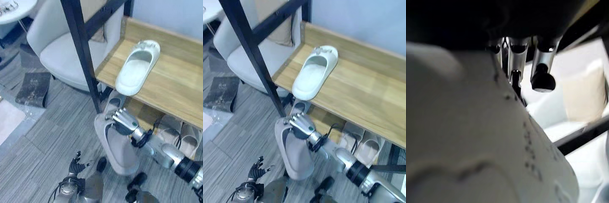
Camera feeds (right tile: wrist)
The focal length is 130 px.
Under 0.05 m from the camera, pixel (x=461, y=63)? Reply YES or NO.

NO

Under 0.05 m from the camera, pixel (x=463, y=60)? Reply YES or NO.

NO

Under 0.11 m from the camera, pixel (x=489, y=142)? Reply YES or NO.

YES

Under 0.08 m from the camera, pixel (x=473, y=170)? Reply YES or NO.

YES

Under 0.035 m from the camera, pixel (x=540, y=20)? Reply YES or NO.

NO

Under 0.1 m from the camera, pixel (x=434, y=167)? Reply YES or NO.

YES

